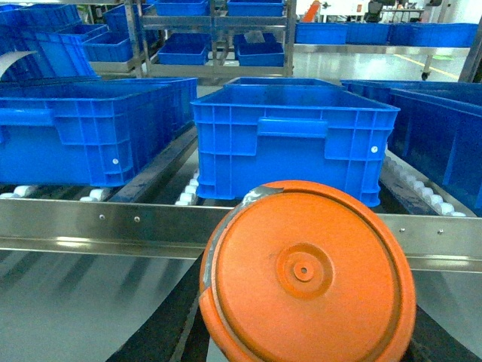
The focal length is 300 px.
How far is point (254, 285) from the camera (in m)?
0.065
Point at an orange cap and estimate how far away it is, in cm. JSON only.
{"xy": [306, 280], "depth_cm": 6.4}
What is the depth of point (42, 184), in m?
0.547
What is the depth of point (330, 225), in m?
0.067
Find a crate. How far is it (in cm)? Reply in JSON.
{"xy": [263, 133], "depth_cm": 43.9}
